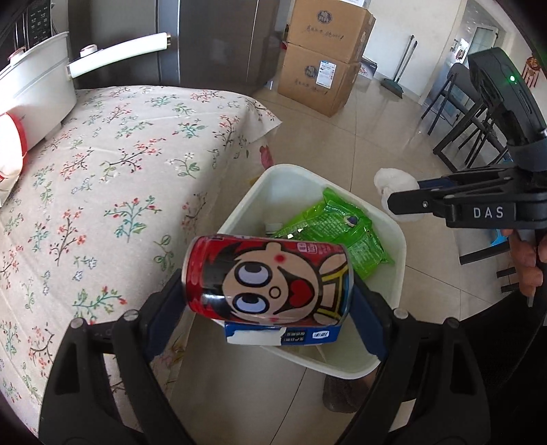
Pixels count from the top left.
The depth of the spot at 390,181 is 16.1 centimeters.
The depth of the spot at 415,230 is 62.5 centimeters.
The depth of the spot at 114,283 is 12.1 centimeters.
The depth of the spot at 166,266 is 15.0 centimeters.
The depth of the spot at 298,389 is 33.0 centimeters.
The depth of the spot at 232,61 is 56.6 centimeters.
